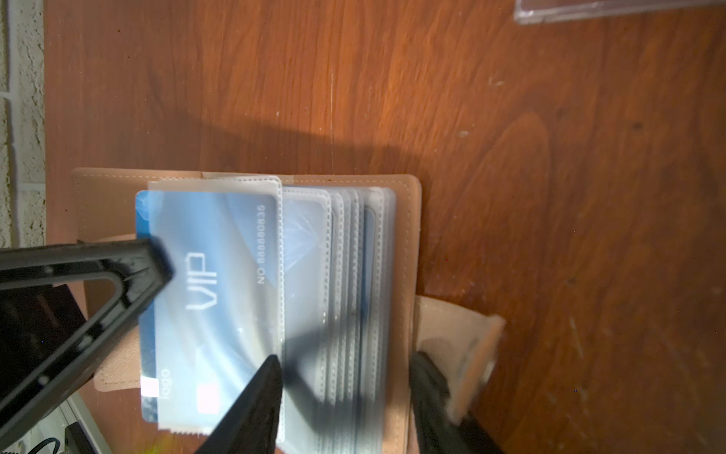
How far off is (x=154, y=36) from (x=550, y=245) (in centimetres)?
25.2

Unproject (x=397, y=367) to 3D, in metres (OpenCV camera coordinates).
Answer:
(0.012, 0.047, 0.095)

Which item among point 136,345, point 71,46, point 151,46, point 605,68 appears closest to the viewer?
point 605,68

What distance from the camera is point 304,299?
8.5cm

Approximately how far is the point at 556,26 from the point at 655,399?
0.09 metres

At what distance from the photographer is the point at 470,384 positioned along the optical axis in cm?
8.7

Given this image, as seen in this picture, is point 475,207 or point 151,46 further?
point 151,46

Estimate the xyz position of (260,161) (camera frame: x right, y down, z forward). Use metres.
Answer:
(-0.053, -0.031, 0.128)

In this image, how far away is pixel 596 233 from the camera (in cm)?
7.2

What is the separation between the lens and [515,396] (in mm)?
84

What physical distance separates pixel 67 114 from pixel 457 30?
381 mm

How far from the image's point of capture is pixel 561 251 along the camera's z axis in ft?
0.25

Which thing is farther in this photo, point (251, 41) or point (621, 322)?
point (251, 41)

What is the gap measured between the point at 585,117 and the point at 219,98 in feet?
0.53

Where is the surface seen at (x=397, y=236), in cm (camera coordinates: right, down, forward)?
(1.2, 0.3, 9.2)

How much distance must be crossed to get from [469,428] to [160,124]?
0.745 ft

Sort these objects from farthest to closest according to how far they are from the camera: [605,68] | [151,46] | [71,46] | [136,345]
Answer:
[71,46] > [151,46] > [136,345] > [605,68]

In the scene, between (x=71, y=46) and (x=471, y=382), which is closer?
(x=471, y=382)

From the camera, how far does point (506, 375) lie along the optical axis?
84mm

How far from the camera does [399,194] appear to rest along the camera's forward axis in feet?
0.30

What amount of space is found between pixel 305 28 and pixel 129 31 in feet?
0.58

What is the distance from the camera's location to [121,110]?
0.20m

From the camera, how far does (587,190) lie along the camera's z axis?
72mm
